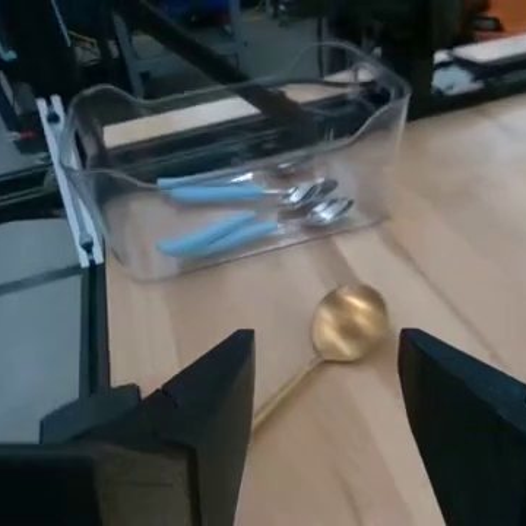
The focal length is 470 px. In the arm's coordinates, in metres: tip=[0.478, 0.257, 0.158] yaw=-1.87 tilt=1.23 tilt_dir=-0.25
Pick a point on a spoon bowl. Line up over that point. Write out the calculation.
Spoon bowl: at (349, 320)
Spot straight below the gripper: below the picture
Error right in the picture ≈ 0.013 m
Error up in the picture ≈ 0.127 m
Picture right, in the arm's axes = (cos(yaw), sin(yaw)) = (cos(-1.87), sin(-1.87)) = (-0.295, -0.956)
Picture up, in the arm's axes = (-sin(yaw), cos(yaw)) = (0.956, -0.295)
Move = error right · picture right + error up · picture up = 0.013 · (-0.295, -0.956) + 0.127 · (0.956, -0.295) = (0.118, -0.050) m
Goal = tip + move = (0.478, 0.257) + (0.118, -0.050) = (0.596, 0.207) m
Distance to move = √(0.118² + (-0.050)²) = 0.128 m
Lined up to begin with (within 0.02 m)? 0.128 ≥ 0.02, so no
